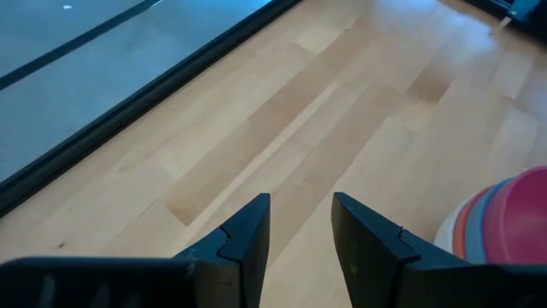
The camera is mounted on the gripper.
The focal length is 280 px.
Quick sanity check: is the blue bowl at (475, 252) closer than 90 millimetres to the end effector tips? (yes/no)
no
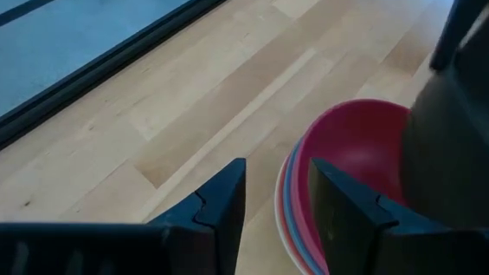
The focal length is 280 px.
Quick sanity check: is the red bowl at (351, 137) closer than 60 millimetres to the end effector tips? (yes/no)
no
